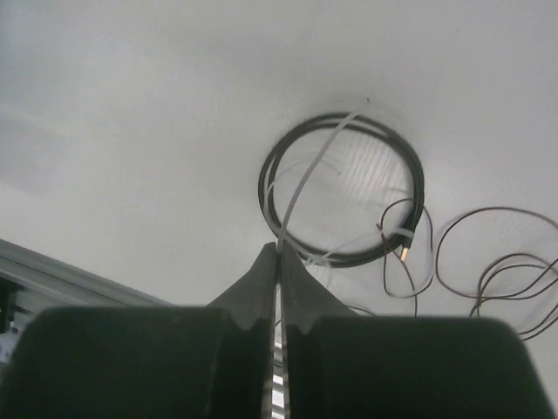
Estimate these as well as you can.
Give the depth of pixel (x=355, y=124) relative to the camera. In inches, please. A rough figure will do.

Around 12 in

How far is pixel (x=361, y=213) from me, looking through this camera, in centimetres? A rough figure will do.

Around 33 cm

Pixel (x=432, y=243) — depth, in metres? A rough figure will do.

Around 0.33 m

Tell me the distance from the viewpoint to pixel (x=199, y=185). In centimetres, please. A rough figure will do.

Around 35 cm

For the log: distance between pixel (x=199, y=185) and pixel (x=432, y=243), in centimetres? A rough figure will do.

Around 24 cm

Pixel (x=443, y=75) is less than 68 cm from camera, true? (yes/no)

Yes

